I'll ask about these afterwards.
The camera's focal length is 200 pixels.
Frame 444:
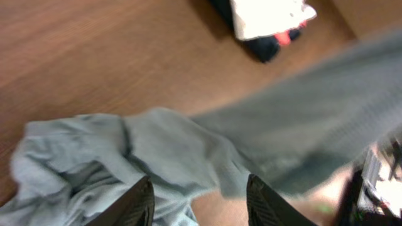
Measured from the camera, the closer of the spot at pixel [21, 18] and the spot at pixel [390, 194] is the spot at pixel [21, 18].
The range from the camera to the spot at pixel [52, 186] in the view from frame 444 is 22 centimeters.
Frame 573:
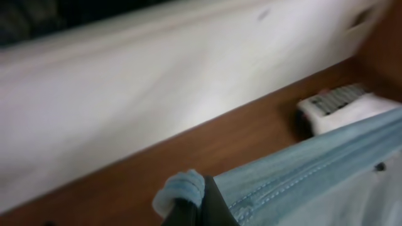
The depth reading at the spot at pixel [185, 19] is 40 centimeters.
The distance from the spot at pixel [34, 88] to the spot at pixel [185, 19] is 30 centimeters.
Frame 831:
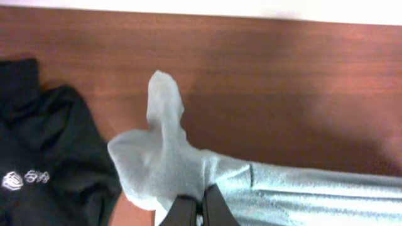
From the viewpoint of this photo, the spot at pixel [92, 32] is 35 centimeters away.
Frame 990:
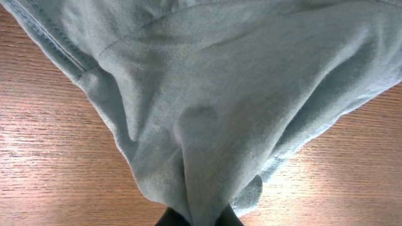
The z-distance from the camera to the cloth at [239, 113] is 11 centimeters.
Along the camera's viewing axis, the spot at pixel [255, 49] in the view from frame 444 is 43 centimeters out.
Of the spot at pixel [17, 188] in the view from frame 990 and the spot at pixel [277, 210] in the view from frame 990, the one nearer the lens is the spot at pixel [17, 188] in the view from frame 990.
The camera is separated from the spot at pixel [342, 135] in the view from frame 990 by 15 centimeters.
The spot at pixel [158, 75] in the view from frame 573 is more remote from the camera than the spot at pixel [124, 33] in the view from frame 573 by 10 centimeters.
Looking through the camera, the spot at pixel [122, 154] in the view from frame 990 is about 14 centimeters away.
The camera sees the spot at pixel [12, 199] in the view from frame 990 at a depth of 14 centimeters.
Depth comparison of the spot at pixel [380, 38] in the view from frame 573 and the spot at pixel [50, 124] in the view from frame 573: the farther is the spot at pixel [380, 38] in the view from frame 573.
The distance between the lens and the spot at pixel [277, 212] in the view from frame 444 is 6 centimeters.
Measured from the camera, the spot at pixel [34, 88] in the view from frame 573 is 36 centimeters away.
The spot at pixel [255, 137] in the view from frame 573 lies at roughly 65 centimeters from the camera.
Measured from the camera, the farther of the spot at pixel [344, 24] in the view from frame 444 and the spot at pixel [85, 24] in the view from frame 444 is the spot at pixel [344, 24] in the view from frame 444.
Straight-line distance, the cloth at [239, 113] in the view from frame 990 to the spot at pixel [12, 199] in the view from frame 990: 17 centimeters.
